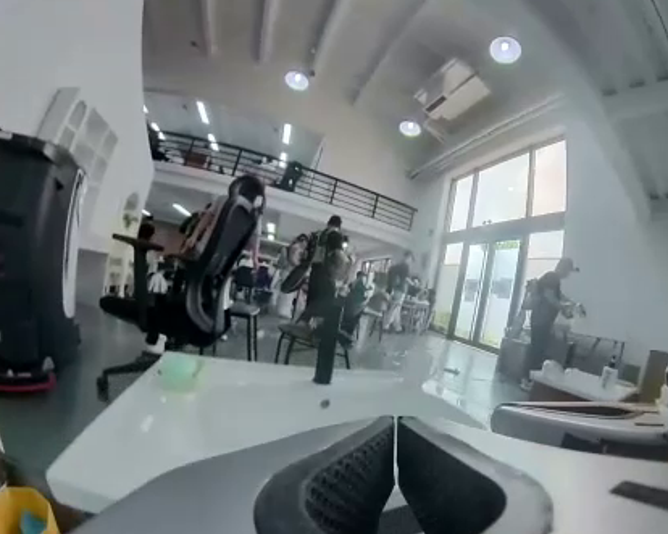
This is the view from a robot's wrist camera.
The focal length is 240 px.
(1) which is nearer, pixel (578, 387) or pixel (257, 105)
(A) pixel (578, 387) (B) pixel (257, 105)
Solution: A
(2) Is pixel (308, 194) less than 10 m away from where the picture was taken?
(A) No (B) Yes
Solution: B
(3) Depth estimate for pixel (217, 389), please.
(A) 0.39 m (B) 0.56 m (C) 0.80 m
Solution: A
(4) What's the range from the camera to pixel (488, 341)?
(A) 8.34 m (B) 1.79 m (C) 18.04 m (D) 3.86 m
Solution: D
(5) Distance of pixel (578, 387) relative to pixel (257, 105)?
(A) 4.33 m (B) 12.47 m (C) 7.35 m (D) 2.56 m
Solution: C
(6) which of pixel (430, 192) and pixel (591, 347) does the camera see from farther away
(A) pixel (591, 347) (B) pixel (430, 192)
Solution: B
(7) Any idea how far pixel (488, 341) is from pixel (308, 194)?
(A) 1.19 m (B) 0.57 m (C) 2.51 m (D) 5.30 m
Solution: D
